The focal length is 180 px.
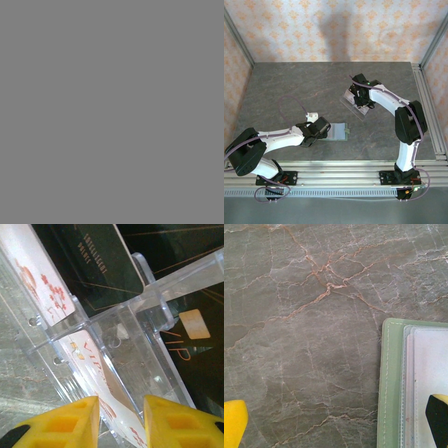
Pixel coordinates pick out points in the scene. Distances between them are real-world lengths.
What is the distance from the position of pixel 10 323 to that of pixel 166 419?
13.4cm

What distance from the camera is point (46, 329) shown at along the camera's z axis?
5.84 inches

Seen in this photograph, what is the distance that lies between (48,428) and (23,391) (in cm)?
10.2

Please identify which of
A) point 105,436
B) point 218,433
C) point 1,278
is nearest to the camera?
point 218,433

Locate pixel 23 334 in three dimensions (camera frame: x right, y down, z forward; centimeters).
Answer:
(-7.1, -0.1, 14.8)

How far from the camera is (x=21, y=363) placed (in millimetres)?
152

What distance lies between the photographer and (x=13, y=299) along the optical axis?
0.470 ft

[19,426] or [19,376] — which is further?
[19,376]

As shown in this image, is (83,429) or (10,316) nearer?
(83,429)

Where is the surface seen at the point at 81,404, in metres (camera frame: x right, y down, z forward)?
(-0.014, 0.030, 0.082)

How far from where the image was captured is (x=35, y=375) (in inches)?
6.09

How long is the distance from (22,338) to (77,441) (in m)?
0.115

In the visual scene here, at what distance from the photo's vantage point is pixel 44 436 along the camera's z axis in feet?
0.196

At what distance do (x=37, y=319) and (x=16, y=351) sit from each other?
0.105 feet

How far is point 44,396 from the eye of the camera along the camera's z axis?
0.158 m

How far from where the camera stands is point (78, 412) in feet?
0.242

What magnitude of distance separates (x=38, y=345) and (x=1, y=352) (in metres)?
0.030

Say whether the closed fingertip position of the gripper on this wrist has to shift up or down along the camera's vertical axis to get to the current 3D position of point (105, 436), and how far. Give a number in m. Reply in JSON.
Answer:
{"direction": "down", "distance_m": 0.058}

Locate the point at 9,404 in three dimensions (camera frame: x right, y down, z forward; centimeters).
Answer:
(-8.6, 5.8, 15.7)

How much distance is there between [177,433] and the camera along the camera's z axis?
2.27 inches

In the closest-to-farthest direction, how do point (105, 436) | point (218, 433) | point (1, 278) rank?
point (218, 433), point (1, 278), point (105, 436)

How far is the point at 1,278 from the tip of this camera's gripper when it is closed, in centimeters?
12.6

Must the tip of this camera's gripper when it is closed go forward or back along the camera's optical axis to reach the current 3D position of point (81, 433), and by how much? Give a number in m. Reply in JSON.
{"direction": "back", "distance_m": 0.033}

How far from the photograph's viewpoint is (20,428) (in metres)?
0.065

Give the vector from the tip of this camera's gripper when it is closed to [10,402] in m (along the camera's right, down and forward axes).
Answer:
(-0.090, 0.021, 0.063)
